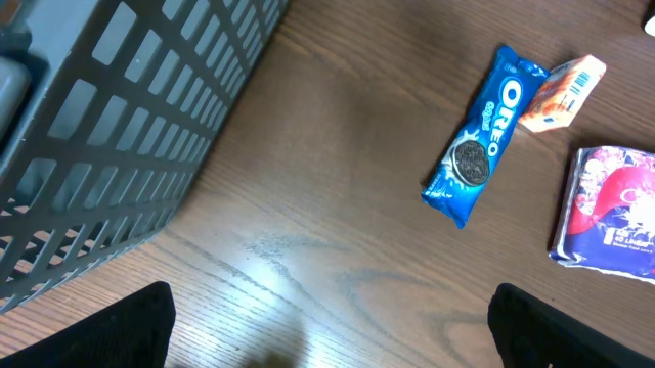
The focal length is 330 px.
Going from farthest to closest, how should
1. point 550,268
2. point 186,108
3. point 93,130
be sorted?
point 550,268 → point 186,108 → point 93,130

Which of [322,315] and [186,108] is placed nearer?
[186,108]

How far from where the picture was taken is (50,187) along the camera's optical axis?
145mm

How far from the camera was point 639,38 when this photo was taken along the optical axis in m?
0.389

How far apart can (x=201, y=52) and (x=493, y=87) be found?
0.296 meters

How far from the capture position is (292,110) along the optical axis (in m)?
0.369

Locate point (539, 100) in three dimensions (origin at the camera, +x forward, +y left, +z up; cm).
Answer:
(34.8, -22.2, 8.9)

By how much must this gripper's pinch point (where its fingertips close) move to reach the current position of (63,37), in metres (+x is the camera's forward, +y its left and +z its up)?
(0.017, 0.090, 0.084)

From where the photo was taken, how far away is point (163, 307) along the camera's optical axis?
97 mm

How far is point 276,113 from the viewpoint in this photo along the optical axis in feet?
1.206

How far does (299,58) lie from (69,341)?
353 millimetres

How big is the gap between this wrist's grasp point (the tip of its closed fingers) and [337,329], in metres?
0.292

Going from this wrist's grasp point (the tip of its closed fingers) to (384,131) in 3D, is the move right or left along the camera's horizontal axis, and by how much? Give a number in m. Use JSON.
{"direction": "right", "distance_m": 0.062}

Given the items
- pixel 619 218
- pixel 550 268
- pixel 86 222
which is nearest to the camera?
pixel 86 222

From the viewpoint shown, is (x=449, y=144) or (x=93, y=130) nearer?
(x=93, y=130)

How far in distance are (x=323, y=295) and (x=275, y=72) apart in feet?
0.829

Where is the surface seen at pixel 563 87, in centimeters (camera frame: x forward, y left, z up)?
(32.5, -23.1, 9.7)

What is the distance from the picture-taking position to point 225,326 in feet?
1.165

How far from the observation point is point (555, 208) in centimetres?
37.5

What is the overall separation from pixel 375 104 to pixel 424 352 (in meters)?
0.279

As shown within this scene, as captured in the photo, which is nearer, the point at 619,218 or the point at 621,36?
the point at 619,218

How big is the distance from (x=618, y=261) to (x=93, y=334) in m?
0.421

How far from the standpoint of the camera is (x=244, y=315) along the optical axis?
357 millimetres

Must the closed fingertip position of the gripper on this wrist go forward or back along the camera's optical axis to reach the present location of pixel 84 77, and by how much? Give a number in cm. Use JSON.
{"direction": "forward", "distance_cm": 3.1}

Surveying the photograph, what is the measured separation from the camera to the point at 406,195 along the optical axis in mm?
369

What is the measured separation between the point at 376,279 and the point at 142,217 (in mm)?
237

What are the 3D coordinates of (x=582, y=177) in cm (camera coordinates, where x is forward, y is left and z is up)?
(34.8, -26.8, 0.8)
